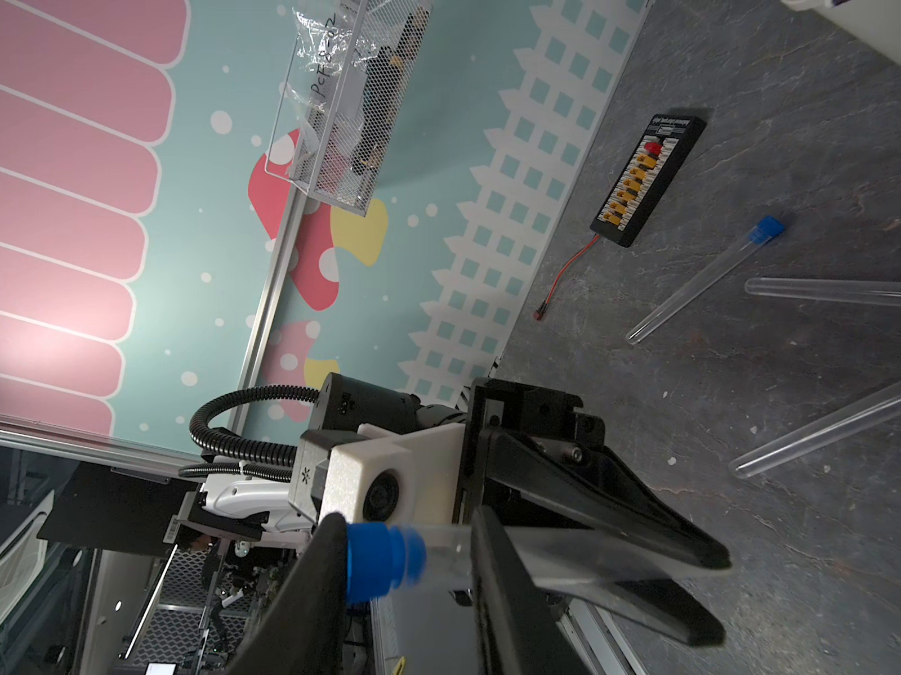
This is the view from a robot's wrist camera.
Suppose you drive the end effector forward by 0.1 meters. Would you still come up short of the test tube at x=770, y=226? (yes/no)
yes
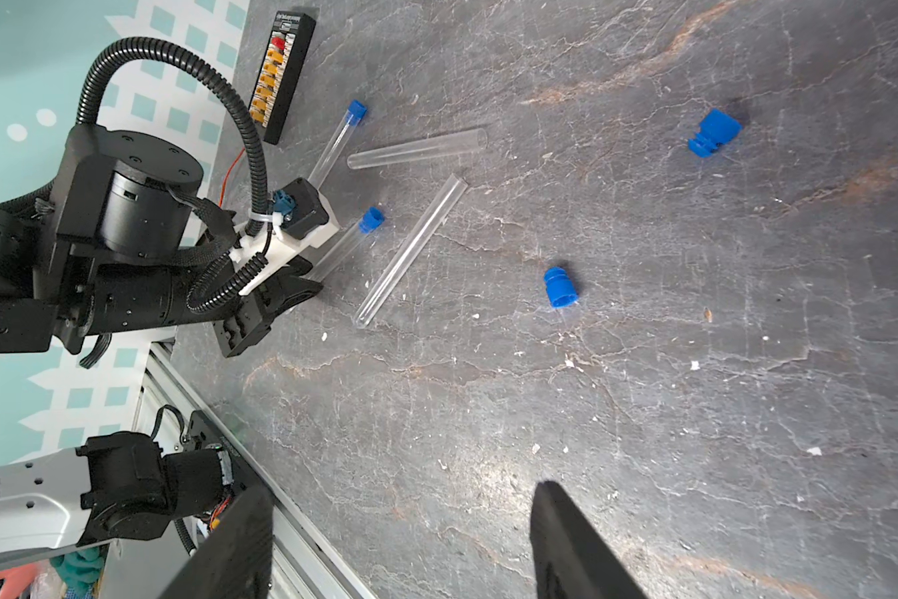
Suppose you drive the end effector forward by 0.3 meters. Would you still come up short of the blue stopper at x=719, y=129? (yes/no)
no
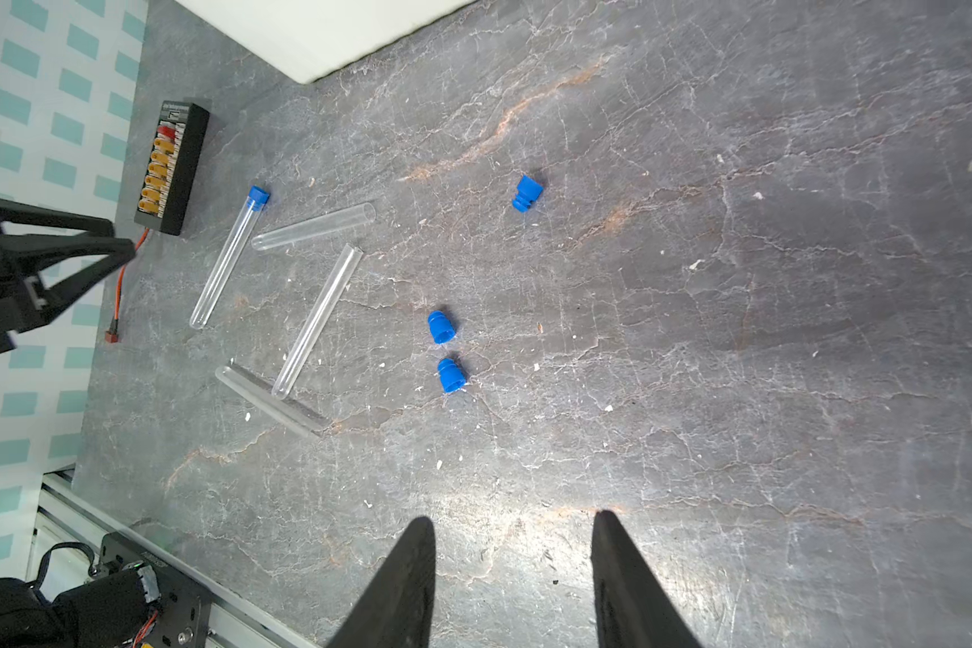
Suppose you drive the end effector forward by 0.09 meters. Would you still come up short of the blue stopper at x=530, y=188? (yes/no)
yes
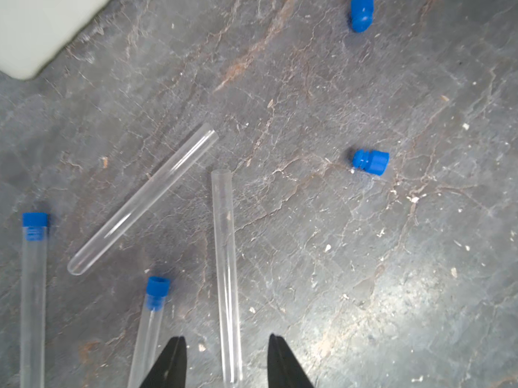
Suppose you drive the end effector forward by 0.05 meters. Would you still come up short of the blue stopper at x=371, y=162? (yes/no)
yes
